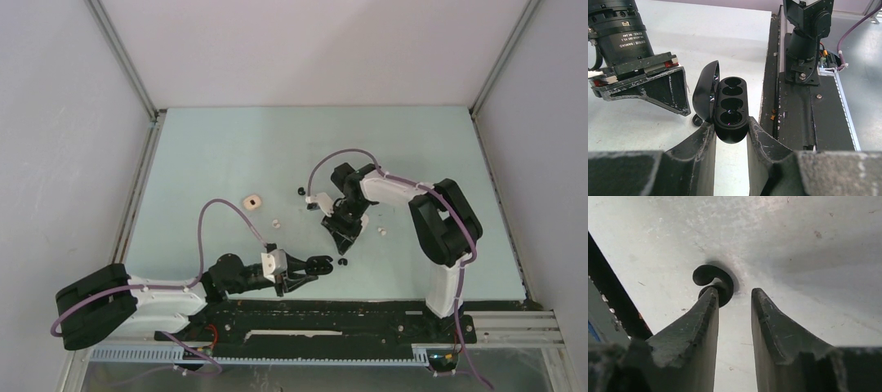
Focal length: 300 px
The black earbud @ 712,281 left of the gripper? yes
